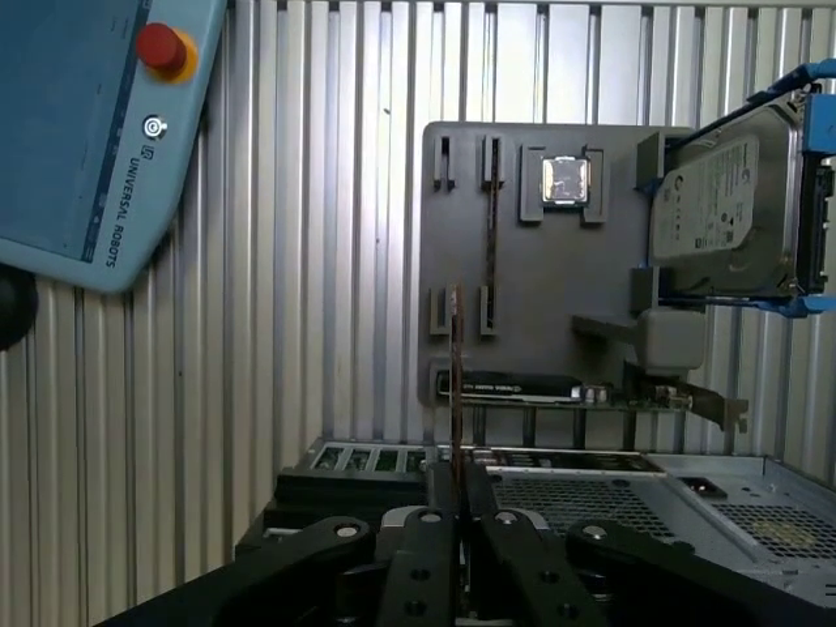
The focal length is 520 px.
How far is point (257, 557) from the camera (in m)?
0.092
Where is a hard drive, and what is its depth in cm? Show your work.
Location: (717, 196)
Opposite edges: (739, 296), (742, 116)
Apparent size = sqrt((742 - 739)^2 + (296 - 116)^2) = 180 px
True size: about 9.8 cm
Distance from the camera = focal length * true size / apparent size = 520 * 9.8 / 180 = 28.3 cm
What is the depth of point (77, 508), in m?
0.415
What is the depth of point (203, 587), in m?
0.083
